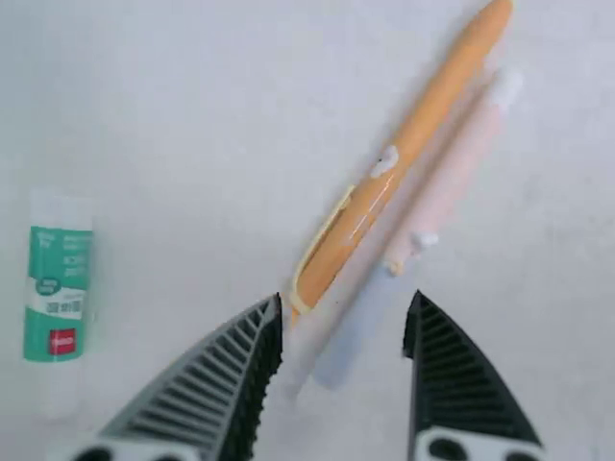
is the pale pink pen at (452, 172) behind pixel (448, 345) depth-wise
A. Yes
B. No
A
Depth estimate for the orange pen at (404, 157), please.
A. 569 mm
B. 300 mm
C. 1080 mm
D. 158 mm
D
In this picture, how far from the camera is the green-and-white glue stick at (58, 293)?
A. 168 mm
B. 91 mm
A
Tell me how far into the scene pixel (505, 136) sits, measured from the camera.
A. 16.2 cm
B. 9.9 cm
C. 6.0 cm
A
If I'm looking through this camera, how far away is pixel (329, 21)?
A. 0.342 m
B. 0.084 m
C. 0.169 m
C
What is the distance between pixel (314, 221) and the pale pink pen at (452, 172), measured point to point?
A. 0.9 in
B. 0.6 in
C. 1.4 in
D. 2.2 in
D
